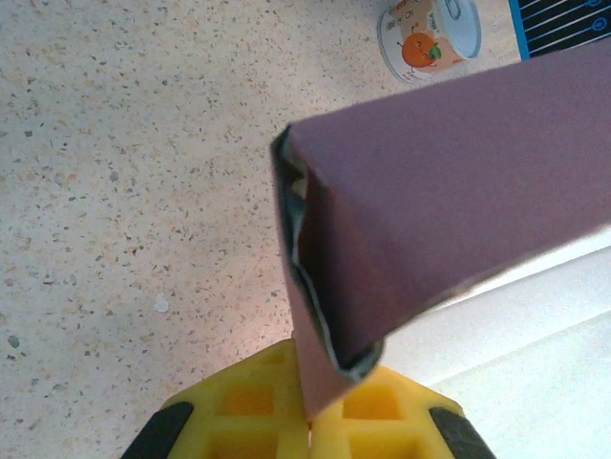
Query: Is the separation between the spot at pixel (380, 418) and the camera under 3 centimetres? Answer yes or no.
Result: no
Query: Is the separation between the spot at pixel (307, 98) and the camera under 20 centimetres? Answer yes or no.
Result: no
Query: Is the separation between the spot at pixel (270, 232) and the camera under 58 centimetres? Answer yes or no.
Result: yes
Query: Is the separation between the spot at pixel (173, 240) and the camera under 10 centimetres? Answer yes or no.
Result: no
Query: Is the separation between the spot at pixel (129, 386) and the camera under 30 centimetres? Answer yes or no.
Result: yes
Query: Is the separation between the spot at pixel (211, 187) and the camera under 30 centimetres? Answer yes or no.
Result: yes
